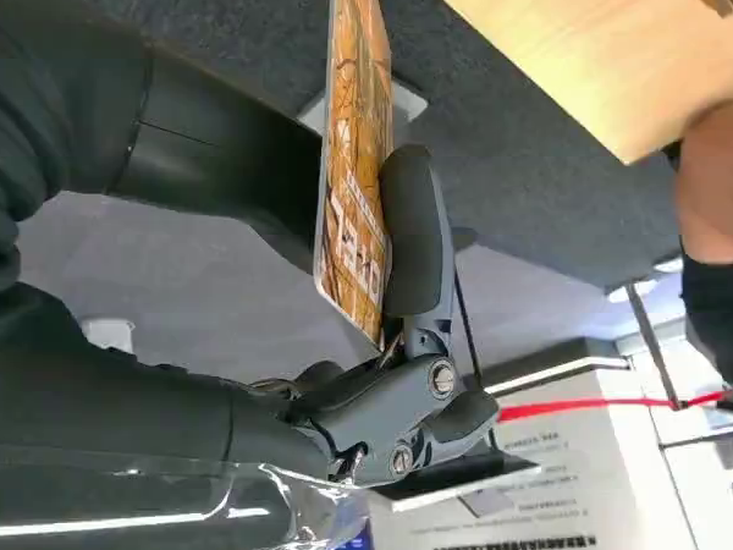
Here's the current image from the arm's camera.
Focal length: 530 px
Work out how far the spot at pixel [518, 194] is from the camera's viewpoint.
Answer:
around 2.15m
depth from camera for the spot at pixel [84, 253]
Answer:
around 2.02m
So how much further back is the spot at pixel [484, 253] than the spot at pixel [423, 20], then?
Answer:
around 1.45m
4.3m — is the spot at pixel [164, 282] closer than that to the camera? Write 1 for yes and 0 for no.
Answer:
1
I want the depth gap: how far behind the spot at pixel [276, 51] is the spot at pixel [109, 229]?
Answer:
around 0.61m
